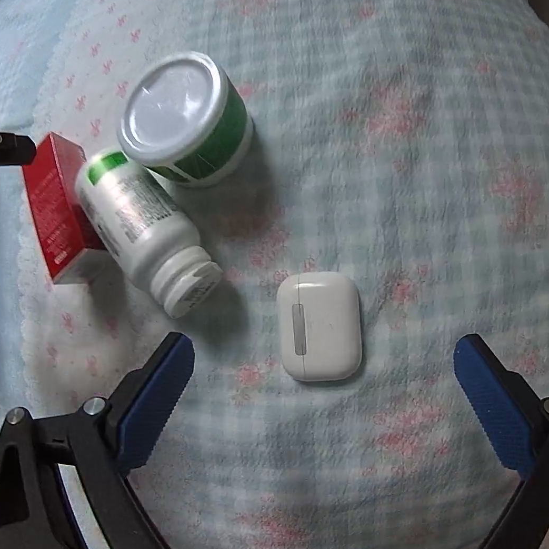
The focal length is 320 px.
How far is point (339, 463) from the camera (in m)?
0.16
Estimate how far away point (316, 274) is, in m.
0.17
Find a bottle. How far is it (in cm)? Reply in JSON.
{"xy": [142, 224], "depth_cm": 14.5}
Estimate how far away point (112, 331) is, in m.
0.18
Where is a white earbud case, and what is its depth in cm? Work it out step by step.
Location: (320, 327)
Edge pixels: (316, 271), (323, 382)
Span in the image = √((323 − 316)² + (382 − 271)²) = 111 px
Physical span ≈ 5.9 cm
Depth = focal length × physical span / span in the image = 320 × 5.9 / 111 = 17.0 cm
